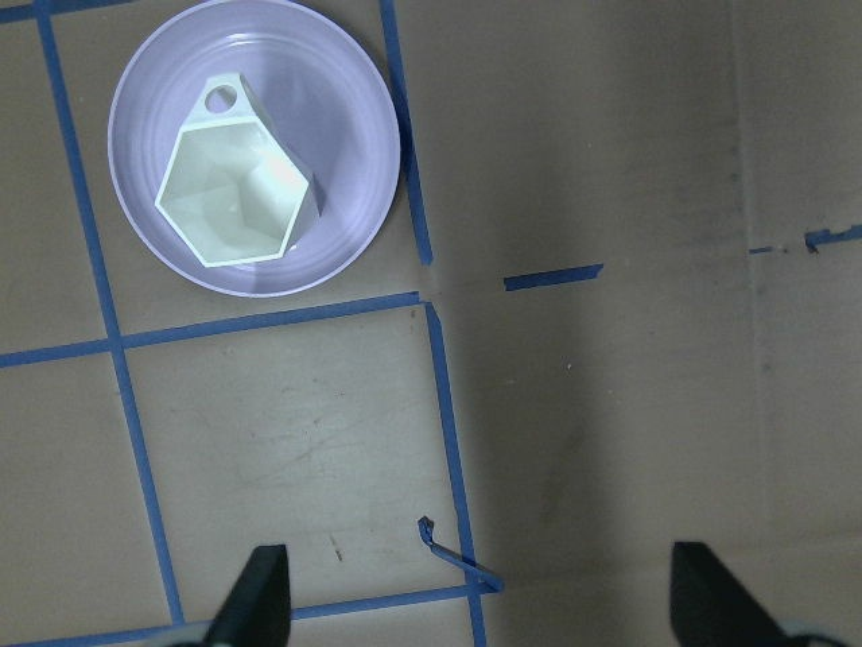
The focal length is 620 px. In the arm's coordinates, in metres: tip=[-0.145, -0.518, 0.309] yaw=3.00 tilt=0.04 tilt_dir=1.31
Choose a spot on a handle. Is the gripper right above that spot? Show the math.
Handle: at (222, 96)
Going straight down, the gripper lands at: (453, 340)
Gap right in the picture: about -0.137 m
Gap up in the picture: about 0.160 m
Picture right, in the arm's axes = (cos(yaw), sin(yaw)) = (cos(3.00), sin(3.00)) = (-0.990, 0.141)
Picture up, in the arm's axes = (-sin(yaw), cos(yaw)) = (-0.141, -0.990)
Move = gap right * picture right + gap up * picture up = -0.137 * (-0.990, 0.141) + 0.160 * (-0.141, -0.990) = (0.113, -0.178) m
Target = tip + move = (-0.145, -0.518) + (0.113, -0.178) = (-0.032, -0.696) m
Length of the move = sqrt(0.113^2 + (-0.178)^2) = 0.211 m
Lined up (within 0.02 m)? 0.211 >= 0.02, so no
